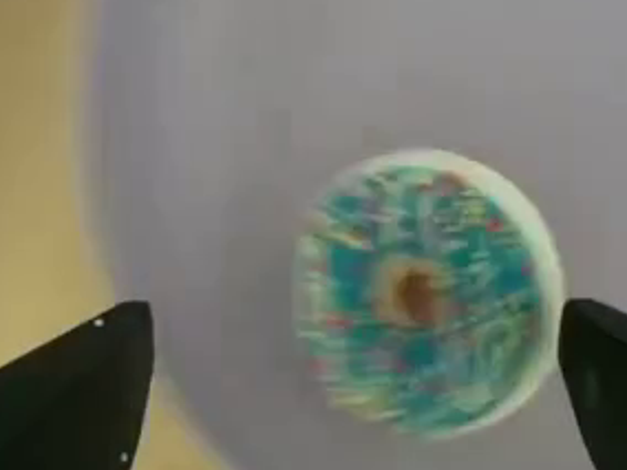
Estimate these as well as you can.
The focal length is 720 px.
**Distance from the spot at pixel (354,393) to the tiny donut seen at (424,294)? Give it in inches. No need to be exact. Format: JSON**
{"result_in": 1}

**quick check: the spot at pixel (533,250) or the spot at pixel (603,460) closer to cam? Format: JSON**
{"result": "spot at pixel (603,460)"}

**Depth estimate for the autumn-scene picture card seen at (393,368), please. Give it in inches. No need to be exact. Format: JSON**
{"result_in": null}

**Calculate the distance from the spot at pixel (431,462) to the spot at pixel (581,354). Give it in inches. No need to be exact. Format: JSON**
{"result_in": 2}

